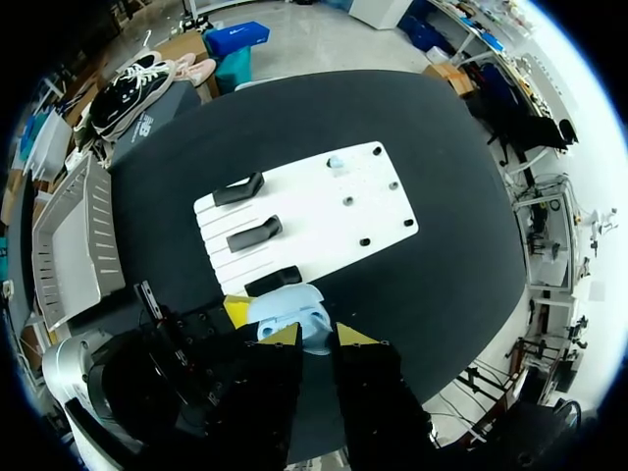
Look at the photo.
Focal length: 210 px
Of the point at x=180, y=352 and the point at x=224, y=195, the point at x=224, y=195 is lower.
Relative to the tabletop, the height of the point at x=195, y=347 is 5.2 inches.
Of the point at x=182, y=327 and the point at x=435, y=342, the point at x=182, y=327 is higher.
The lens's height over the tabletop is 10.8 inches.
